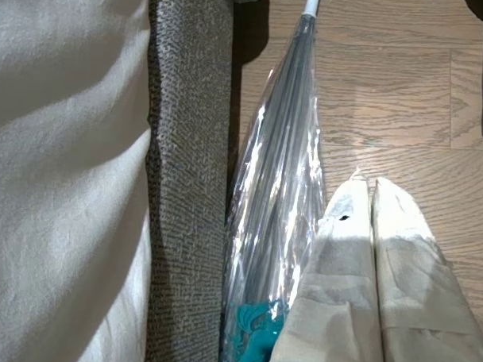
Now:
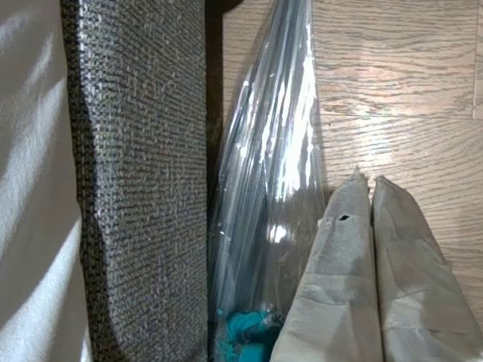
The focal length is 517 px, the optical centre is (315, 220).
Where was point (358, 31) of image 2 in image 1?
[353, 79]
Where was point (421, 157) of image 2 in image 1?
[408, 180]
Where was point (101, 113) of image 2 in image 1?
[167, 66]
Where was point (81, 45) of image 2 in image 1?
[158, 17]
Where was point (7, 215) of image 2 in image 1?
[116, 86]
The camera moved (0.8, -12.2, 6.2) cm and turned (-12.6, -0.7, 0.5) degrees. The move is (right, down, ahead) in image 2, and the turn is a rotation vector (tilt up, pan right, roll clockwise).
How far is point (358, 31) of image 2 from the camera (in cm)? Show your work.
Match in image 1: (353, 79)
Lens distortion: small
Without the rotation = (353, 79) rotated by (12.6, 0.7, -0.5) degrees = (361, -54)
Disparity in y = -54 - 31 = -85 px
Pixels from centre = -54 - 220 = -274 px
Depth = (focal length * move down - pixels from centre * move ahead) / disparity = (517 * (-12.2) - (-274) * 6.2) / (-85) = (-6307.4 - (-1698.8)) / (-85) = -4608.6 / (-85) = 54.2 cm
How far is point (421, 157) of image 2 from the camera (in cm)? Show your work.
Match in image 1: (408, 180)
Lens distortion: small
Without the rotation = (408, 180) rotated by (12.6, 0.7, -0.5) degrees = (418, 61)
Disparity in y = 61 - 157 = -96 px
Pixels from centre = 61 - 220 = -159 px
Depth = (focal length * move down - pixels from centre * move ahead) / disparity = (517 * (-12.2) - (-159) * 6.2) / (-96) = (-6307.4 - (-985.8)) / (-96) = -5321.6 / (-96) = 55.4 cm
